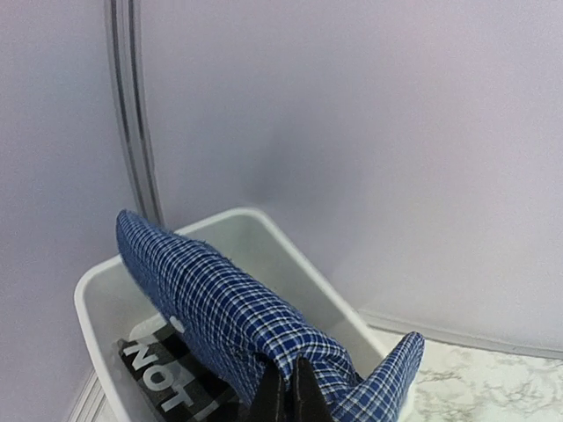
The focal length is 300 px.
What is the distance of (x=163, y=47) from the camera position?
0.288 m

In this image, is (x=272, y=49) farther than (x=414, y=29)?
Yes

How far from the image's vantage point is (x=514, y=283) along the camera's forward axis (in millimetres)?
384

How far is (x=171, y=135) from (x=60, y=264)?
226mm

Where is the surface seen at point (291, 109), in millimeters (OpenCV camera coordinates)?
(5, -117, 310)

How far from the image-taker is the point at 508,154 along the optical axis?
26.8cm

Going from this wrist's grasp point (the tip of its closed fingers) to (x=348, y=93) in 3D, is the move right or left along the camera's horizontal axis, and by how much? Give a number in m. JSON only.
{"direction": "right", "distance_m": 0.062}

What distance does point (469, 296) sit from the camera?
42.8 centimetres

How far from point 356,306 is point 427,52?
0.427 metres

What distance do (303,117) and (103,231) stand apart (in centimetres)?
32.3

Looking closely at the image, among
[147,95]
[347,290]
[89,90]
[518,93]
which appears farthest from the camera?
[347,290]

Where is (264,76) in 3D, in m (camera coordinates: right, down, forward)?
(-0.024, -0.150, 0.291)

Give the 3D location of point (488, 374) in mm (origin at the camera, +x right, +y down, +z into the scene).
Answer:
(405, 316, 444)

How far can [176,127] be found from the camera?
1.181 feet

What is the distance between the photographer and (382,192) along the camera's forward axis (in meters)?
0.349

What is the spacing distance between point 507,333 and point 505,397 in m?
0.137

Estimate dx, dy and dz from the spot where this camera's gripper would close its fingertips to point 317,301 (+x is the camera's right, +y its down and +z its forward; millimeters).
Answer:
(37, 53, 269)

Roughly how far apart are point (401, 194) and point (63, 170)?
0.404 metres

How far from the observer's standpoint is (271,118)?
0.322m

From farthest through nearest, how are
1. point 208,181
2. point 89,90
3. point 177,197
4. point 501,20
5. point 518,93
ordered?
point 177,197
point 208,181
point 89,90
point 518,93
point 501,20

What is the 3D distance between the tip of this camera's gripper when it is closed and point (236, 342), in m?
0.026

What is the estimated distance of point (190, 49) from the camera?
28.5cm

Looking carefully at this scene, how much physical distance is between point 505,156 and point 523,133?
0.036 meters

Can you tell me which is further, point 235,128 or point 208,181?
point 208,181

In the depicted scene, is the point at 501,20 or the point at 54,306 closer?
the point at 501,20

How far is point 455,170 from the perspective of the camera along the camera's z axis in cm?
30.3

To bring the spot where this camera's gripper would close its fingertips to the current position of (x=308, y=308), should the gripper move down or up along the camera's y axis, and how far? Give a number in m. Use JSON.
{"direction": "down", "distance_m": 0.068}
